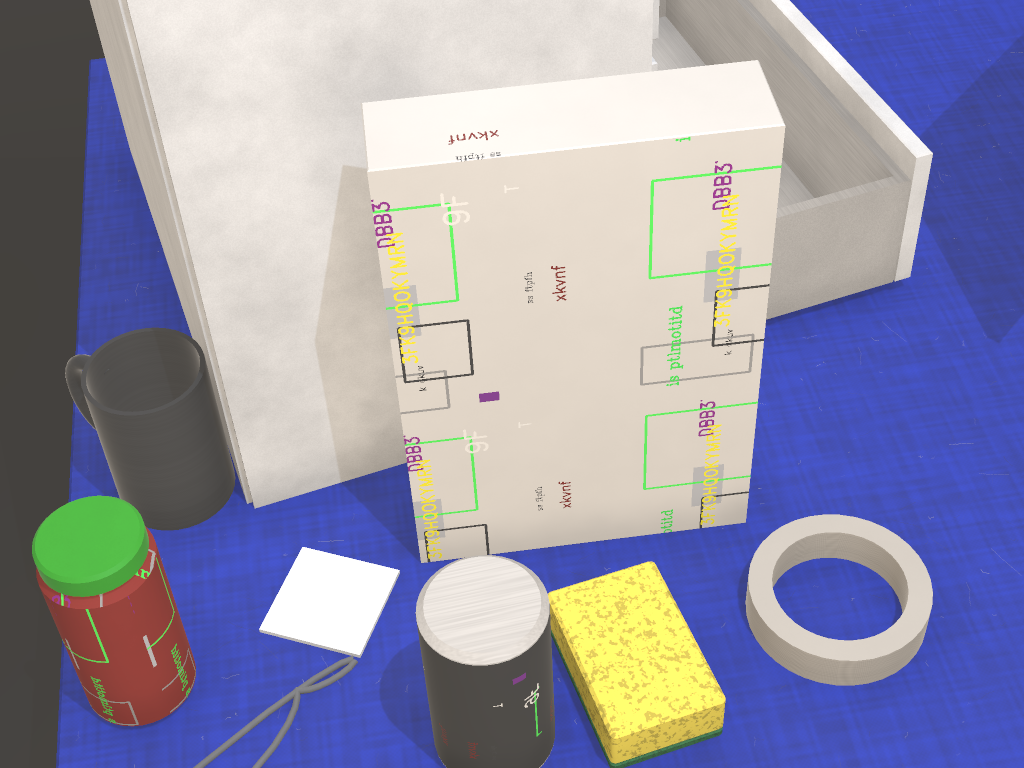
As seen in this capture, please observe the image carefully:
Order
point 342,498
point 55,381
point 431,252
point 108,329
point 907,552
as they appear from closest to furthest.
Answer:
1. point 431,252
2. point 907,552
3. point 342,498
4. point 108,329
5. point 55,381

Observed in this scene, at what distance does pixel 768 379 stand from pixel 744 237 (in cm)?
26.4

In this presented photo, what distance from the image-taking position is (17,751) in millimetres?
1632

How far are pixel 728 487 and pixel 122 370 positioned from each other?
1.222ft

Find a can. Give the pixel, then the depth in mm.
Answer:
[488, 663], 746 mm

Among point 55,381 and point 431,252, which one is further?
point 55,381

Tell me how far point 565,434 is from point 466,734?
17.7cm

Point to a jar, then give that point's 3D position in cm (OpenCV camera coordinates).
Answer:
[114, 609], at (-20.0, 11.4, 78.9)

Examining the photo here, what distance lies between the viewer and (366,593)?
922 mm

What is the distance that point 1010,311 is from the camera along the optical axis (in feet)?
3.51

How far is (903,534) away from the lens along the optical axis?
3.079 feet

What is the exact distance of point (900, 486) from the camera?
0.96 meters

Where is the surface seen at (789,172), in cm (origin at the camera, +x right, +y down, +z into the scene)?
(20.6, -15.7, 116.1)

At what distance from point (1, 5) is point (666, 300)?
2.16 metres

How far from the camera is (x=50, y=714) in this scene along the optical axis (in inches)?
65.43

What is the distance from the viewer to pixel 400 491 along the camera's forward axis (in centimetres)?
98.0

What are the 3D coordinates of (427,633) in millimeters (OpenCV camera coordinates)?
(-41, 121, 758)

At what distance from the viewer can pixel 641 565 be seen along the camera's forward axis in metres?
0.89

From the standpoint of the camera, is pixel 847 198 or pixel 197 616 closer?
pixel 197 616
